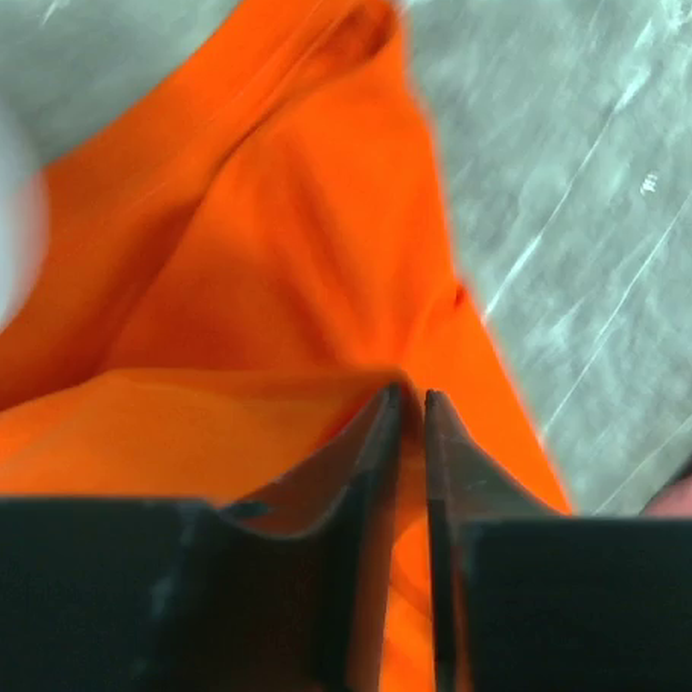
Looking down the gripper's axis, how far ahead of the tips is the orange fabric seen at column 247, row 272? Give it in cm. A rough figure will do.
The approach-axis offset between the TCP and the orange fabric seen at column 247, row 272 is 9 centimeters.
Sighting down the gripper, is the orange fabric seen at column 247, row 272 within 4 centimeters of that line? (yes/no)
No.
